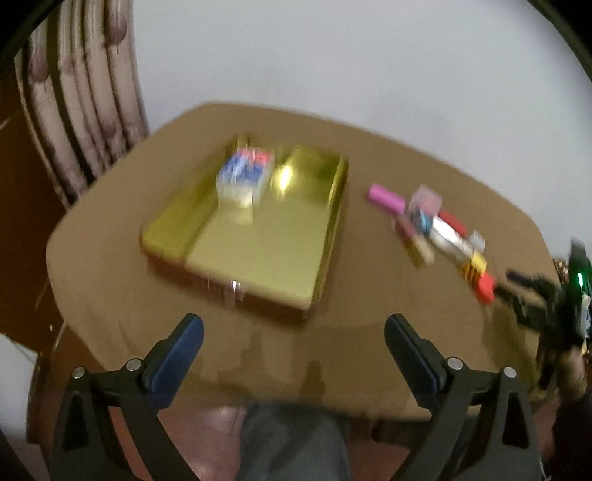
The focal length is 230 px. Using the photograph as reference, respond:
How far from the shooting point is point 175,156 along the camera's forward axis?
13.80 inches

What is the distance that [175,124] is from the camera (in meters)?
0.43

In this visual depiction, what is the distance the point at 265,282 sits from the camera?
236mm

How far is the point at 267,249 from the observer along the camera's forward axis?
259 millimetres

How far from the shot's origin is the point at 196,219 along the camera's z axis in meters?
0.26

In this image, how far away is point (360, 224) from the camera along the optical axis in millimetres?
302

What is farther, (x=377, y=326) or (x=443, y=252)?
(x=443, y=252)

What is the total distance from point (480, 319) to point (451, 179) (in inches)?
14.57

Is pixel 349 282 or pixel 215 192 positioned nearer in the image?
pixel 349 282

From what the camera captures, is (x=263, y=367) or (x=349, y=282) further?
(x=349, y=282)

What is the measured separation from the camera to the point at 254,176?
280 mm

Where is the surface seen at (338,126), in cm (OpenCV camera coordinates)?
(10.7, -30.9, 49.8)

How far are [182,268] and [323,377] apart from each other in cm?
16.6

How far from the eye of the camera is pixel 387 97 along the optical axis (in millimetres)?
460

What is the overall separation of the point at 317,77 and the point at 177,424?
3.728 feet

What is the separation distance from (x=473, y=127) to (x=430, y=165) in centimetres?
22.5

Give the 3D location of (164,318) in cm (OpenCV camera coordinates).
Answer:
(-13.2, 6.7, 19.7)

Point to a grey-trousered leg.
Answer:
(292, 437)

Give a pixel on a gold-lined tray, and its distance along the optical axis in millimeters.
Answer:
(259, 252), 256 millimeters
